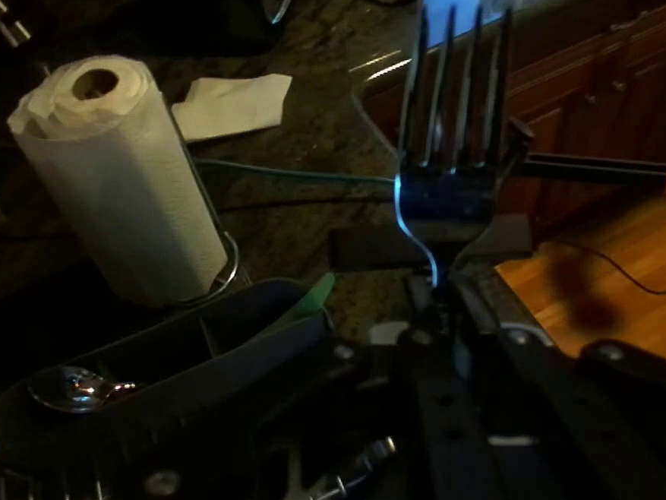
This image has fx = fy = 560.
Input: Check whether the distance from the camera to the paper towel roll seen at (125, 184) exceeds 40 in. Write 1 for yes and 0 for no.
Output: 0
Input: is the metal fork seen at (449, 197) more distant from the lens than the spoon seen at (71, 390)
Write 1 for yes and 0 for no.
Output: 0
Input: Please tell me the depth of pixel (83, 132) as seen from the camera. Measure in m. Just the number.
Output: 0.467
